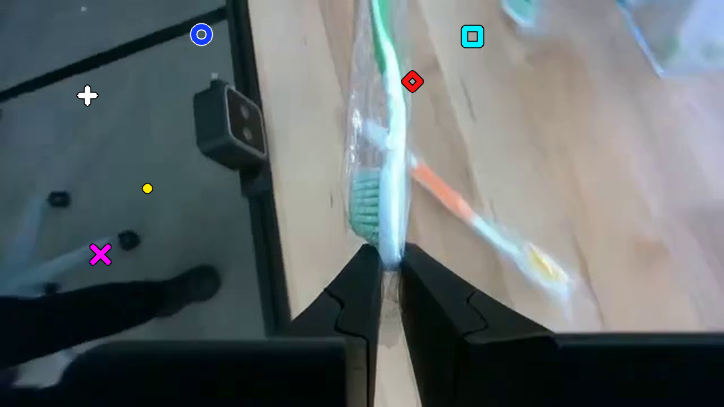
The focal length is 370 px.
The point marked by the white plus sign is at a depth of 1.4 m.
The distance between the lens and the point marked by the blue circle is 1.3 m.
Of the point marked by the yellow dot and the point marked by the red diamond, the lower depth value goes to the point marked by the red diamond.
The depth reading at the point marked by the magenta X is 1.2 m.
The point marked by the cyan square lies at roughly 0.3 m from the camera.
